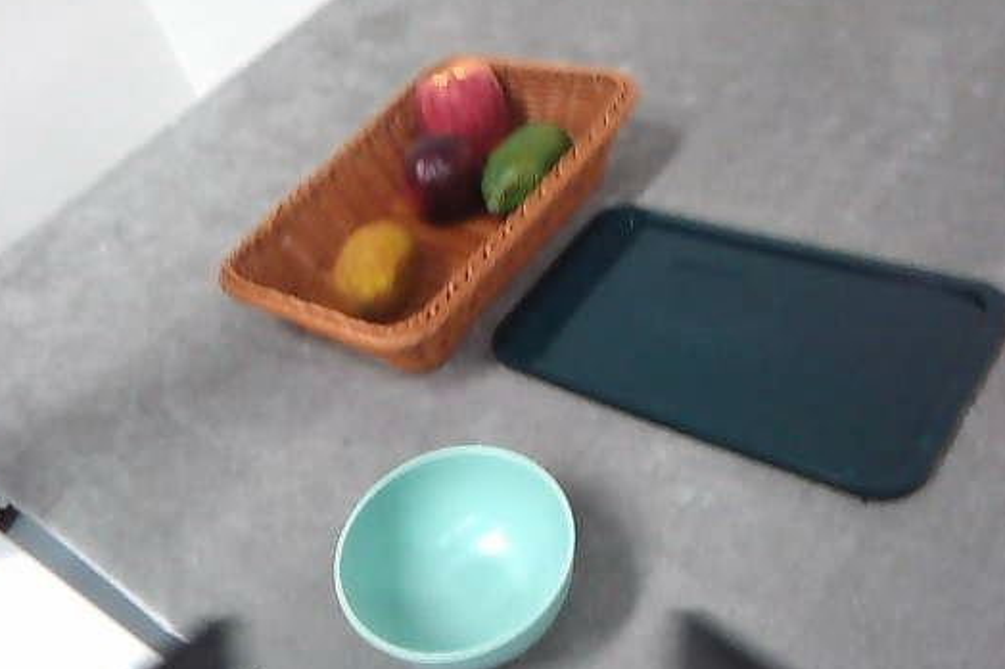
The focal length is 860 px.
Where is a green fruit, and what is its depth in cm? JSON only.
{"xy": [526, 156], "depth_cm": 59.3}
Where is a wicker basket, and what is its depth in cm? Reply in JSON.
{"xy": [279, 271], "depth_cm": 63.0}
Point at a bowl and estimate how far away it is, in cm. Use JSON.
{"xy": [455, 549], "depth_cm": 46.4}
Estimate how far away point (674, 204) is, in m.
0.61
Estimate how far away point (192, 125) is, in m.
0.88
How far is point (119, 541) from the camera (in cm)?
54.9
